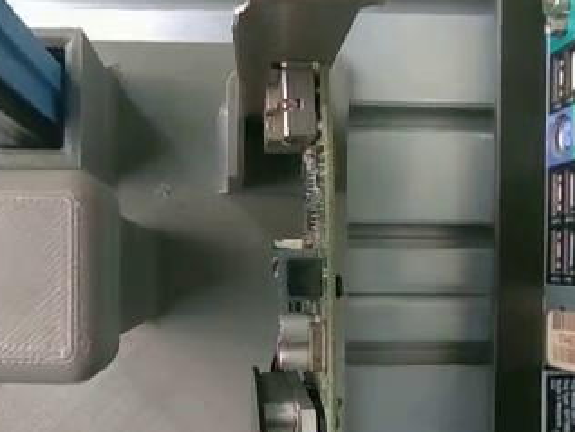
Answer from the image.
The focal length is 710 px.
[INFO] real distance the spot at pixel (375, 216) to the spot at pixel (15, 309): 167 mm
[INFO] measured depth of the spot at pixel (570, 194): 217 mm
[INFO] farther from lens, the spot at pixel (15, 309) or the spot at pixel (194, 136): the spot at pixel (194, 136)
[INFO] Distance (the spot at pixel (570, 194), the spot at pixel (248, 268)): 102 mm
